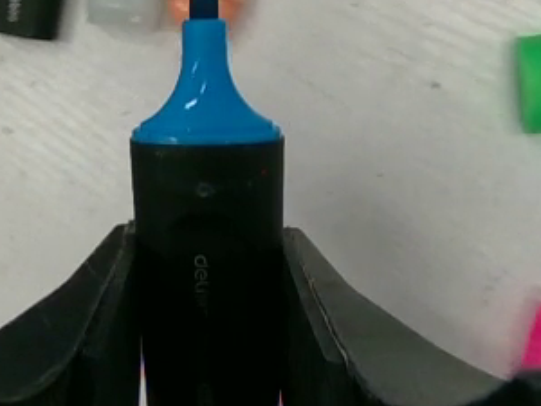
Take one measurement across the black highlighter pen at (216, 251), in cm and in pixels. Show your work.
Actual span ≈ 2.6 cm
Endpoints: (137, 251), (282, 251)
Span in the image = 282 − 137 = 145 px
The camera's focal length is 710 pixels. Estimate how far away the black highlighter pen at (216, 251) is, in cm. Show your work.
Depth = focal length × actual span / span in the image = 710 × 2.6 / 145 = 12.7 cm
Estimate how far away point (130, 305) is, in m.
0.101
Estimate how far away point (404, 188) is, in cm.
20.2
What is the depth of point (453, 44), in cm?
19.8
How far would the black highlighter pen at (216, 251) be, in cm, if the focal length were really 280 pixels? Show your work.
Depth = focal length × actual span / span in the image = 280 × 2.6 / 145 = 5.0 cm
